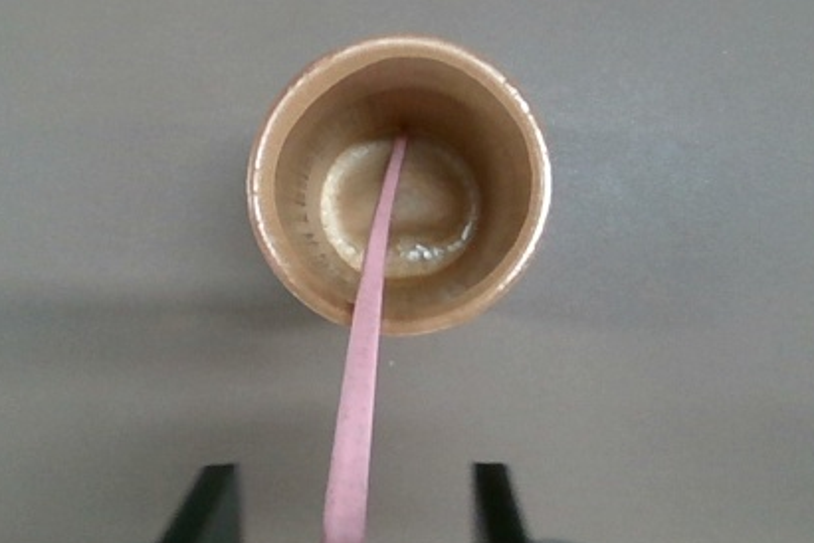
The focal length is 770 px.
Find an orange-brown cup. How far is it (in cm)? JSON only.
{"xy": [472, 199], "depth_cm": 31.5}
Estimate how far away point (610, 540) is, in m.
0.328
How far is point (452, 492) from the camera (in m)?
0.328
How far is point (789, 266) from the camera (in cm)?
33.0
